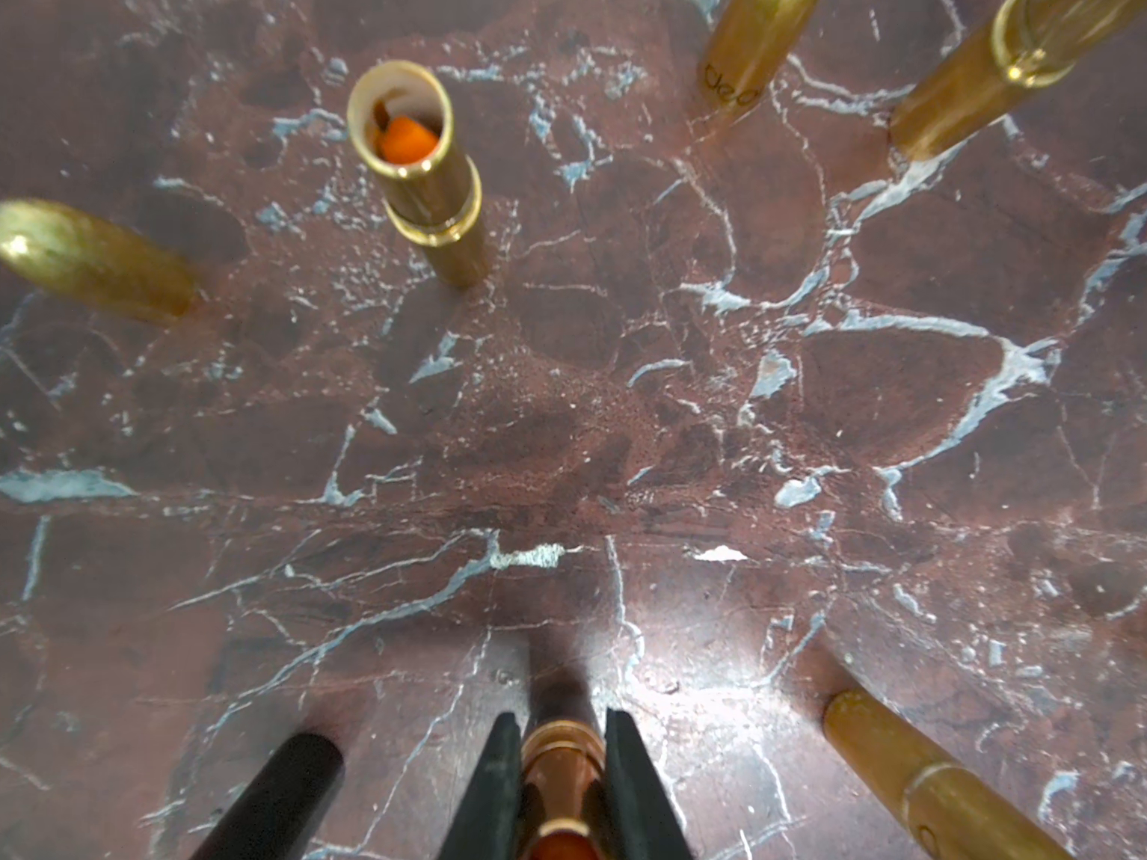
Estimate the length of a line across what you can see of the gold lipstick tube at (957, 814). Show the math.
Real size ≈ 1.8 cm
Edges: (927, 852), (983, 783)
Size in the image = √((983 - 927)² + (852 - 783)²) = 89 px
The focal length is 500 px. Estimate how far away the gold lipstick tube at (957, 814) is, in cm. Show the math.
Distance from the camera = focal length · real size / size in the image = 500 · 1.8 / 89 = 10.1 cm
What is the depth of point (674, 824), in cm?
6.7
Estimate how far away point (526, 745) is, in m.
0.092
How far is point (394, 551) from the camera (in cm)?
13.8
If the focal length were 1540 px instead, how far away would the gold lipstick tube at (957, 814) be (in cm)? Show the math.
Distance from the camera = focal length · real size / size in the image = 1540 · 1.8 / 89 = 31.1 cm
